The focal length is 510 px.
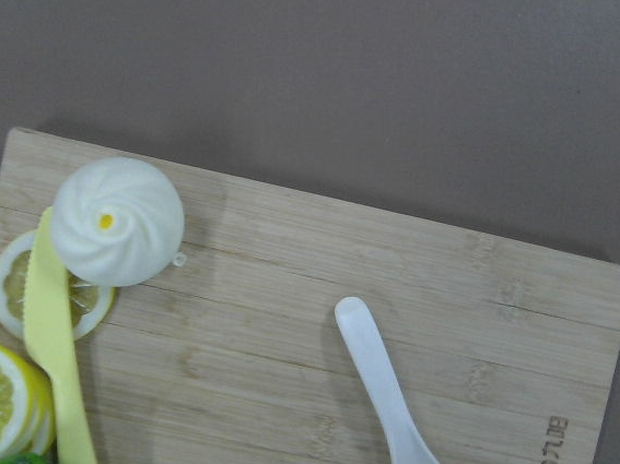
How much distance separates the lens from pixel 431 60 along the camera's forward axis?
0.895 ft

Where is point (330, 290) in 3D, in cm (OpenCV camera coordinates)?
(1.0, 3.0, 25.7)

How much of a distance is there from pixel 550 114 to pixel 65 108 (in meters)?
0.26

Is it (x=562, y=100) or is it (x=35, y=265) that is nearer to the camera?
(x=35, y=265)

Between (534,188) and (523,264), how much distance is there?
4.5 centimetres

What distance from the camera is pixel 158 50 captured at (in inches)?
10.36

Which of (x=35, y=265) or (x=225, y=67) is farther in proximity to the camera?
(x=225, y=67)

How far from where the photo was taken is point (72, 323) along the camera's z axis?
0.24 m

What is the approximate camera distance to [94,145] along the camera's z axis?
24.7cm

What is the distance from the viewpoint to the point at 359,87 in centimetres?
27.1

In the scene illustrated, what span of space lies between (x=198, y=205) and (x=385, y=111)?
11.1 cm

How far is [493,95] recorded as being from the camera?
0.904 feet

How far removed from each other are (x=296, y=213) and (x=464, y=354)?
0.11m

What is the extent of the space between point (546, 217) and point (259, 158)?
0.16 metres

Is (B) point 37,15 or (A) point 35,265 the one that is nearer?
(A) point 35,265

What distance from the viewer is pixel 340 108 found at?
27.0cm

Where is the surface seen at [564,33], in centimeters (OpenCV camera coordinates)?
(13.8, -10.8, 27.7)

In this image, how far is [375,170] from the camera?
0.27 m

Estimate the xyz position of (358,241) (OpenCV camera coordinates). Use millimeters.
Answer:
(24, 5, 257)

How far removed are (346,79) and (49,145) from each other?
15.4 centimetres

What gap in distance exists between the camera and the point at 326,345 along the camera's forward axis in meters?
0.26
